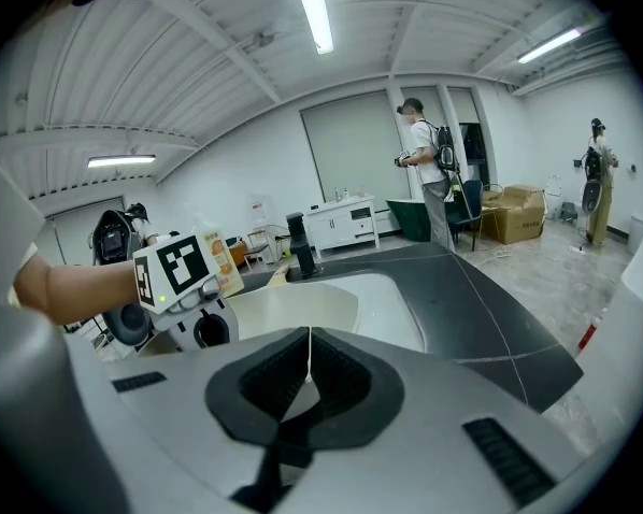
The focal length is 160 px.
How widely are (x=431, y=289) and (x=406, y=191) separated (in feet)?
9.987

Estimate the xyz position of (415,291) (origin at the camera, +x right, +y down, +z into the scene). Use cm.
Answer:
(18.5, 6.9, 29.4)

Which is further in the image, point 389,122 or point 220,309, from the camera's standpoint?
point 389,122

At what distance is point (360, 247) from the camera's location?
2.602 meters

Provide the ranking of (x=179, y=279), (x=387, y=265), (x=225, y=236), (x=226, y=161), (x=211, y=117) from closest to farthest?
(x=179, y=279)
(x=387, y=265)
(x=211, y=117)
(x=226, y=161)
(x=225, y=236)

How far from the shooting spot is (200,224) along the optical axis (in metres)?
0.392

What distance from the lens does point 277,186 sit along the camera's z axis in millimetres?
2834

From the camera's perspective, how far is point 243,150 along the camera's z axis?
260.8 centimetres

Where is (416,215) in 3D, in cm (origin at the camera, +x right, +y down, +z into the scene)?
(134.0, -57.0, 206.6)

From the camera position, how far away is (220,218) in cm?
316.9

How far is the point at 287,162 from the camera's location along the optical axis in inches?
105.07

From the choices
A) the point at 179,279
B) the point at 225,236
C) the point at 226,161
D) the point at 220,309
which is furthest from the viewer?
the point at 225,236

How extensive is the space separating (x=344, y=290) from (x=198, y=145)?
4171mm

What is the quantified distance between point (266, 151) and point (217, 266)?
3.264 meters

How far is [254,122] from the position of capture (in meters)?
2.392

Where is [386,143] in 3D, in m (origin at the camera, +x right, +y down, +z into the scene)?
(1.181, -2.003, 2.422)

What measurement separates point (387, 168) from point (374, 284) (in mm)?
2961

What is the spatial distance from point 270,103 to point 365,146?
186.4cm

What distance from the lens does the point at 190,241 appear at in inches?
5.95

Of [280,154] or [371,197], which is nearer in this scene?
[371,197]

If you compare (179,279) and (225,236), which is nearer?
(179,279)

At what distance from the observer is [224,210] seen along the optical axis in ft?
10.144

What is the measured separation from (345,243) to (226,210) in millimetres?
2617
